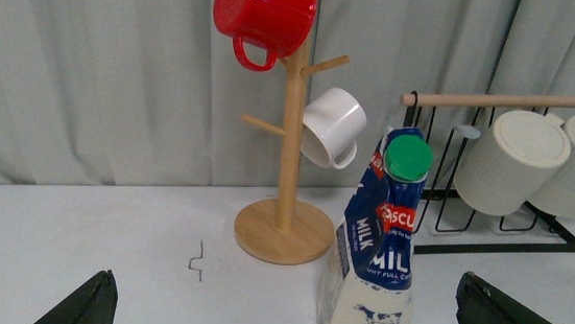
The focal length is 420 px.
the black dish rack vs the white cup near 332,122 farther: The black dish rack
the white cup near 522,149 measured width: 7.9 centimeters
